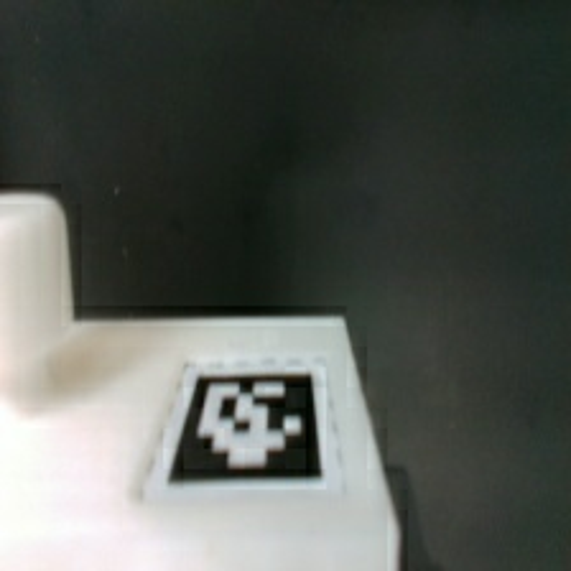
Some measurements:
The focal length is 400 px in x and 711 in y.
Input: I need the actual distance from the spot at pixel (462, 49) to the spot at pixel (551, 375), not the on-screen one. Use a full sentence.
Output: The distance of the spot at pixel (462, 49) from the spot at pixel (551, 375) is about 7.2 cm.
Input: Tell me the distance from the viewpoint to the spot at pixel (551, 375). Use a full sentence.
Output: The spot at pixel (551, 375) appears at a camera distance of 13.8 cm.
Input: Say whether the spot at pixel (462, 49) is located less than 30 cm from the camera that shot this. Yes or no?
Output: yes
Input: I want to know how far the spot at pixel (184, 299) is from the camera. Use a full sentence.
Output: The distance from the camera to the spot at pixel (184, 299) is 13.3 cm.
Input: How far is the spot at pixel (307, 90) from me, looking through this camera? Use a full sentence.
Output: The camera is separated from the spot at pixel (307, 90) by 11.9 cm.
Input: How distant is the spot at pixel (184, 299) from the spot at pixel (307, 90)? Reply in plain English.
Output: Straight-line distance, the spot at pixel (307, 90) to the spot at pixel (184, 299): 5.5 cm.
